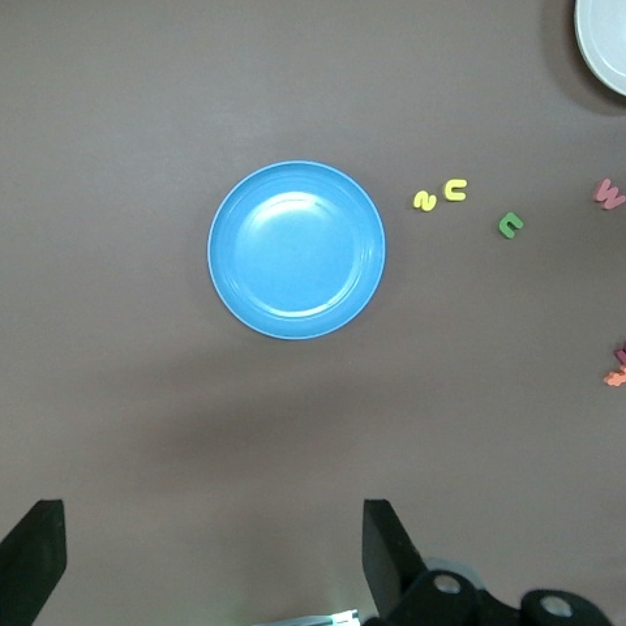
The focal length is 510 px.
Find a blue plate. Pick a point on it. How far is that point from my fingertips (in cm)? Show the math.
Where the fingertips would meet: pixel (216, 509), depth ≈ 16.4 cm
Blue plate: pixel (298, 238), depth ≈ 57.9 cm
Ahead = object depth - fingertip depth = 57.9 - 16.4 = 41.5 cm
Right of the fingertips ≈ 6.7 cm
Down from the fingertips ≈ -15.4 cm
Straight-line distance = sqrt(ahead^2 + right^2 + down^2) = sqrt(41.5^2 + 6.7^2 + (-15.4)^2) = 44.8 cm
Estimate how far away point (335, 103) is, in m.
0.559
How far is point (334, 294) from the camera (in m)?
0.589
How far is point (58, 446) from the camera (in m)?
0.625
